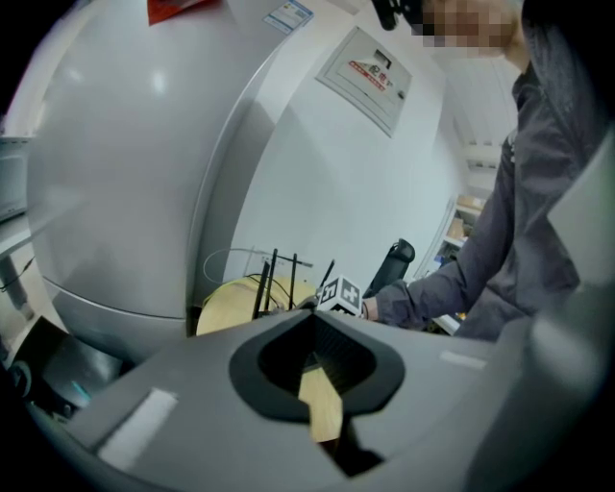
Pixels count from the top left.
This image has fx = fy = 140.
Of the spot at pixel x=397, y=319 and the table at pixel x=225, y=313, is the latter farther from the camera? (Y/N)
Y
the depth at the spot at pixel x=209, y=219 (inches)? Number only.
24.2
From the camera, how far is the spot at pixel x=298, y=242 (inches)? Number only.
25.3
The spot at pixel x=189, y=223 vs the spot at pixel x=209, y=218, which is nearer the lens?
spot at pixel x=189, y=223
